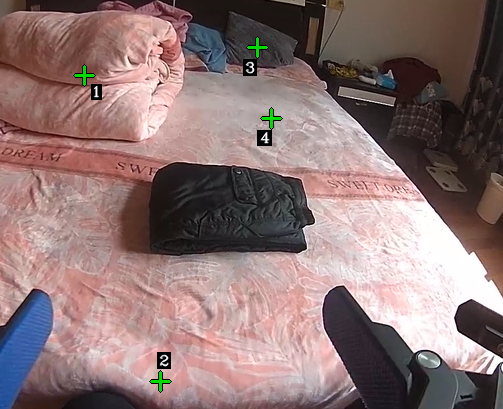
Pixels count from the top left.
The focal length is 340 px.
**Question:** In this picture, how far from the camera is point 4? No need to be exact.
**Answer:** 1.3 metres.

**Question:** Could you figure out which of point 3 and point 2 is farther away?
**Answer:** Point 3.

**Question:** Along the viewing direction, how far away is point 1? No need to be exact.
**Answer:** 0.9 metres.

